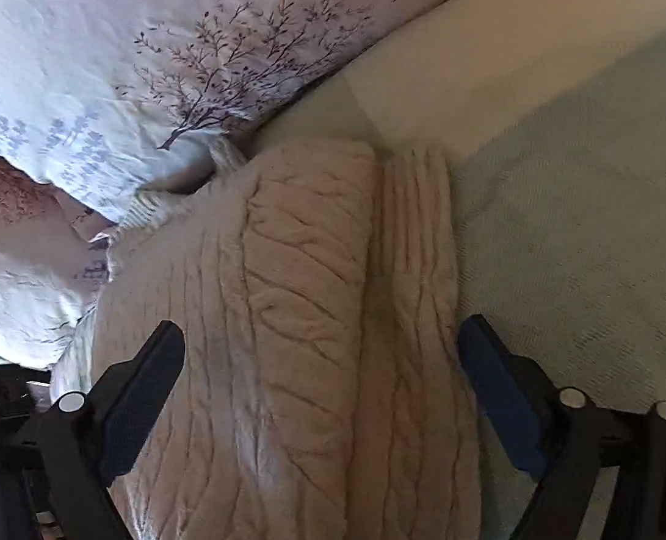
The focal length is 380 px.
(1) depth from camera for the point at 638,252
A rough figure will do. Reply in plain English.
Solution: The depth is 8 centimetres.
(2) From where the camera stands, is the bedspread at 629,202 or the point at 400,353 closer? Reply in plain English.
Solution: It looks like the bedspread at 629,202 is nearer.
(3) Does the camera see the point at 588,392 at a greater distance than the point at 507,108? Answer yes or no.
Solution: no
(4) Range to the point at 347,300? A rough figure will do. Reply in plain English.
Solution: Depth: 12 centimetres.
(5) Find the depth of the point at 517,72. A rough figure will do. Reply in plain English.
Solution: Estimated at 11 centimetres.
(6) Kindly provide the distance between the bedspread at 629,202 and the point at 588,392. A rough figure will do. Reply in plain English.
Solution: Around 5 centimetres, point to point.
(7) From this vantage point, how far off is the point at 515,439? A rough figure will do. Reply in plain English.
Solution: Approximately 8 centimetres.
